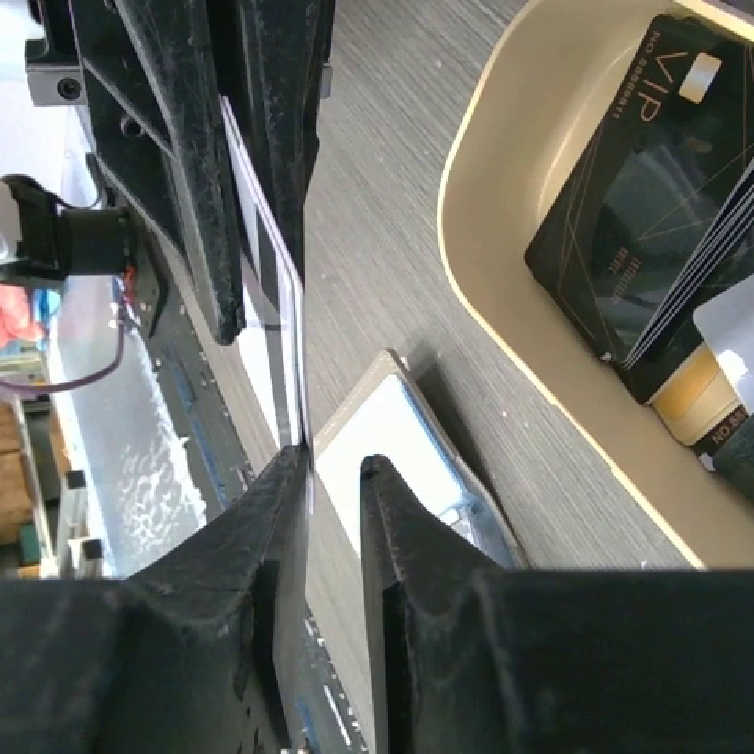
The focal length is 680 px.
is the robot hand on the right or left of the white card in this shot?
=> Right
Would a 3.9 cm advance of the gripper push its fingertips past the spot where they're even with the white card?
=> Yes
